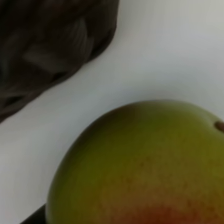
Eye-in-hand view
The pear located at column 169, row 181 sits 5.1cm from the gripper's fingertips.
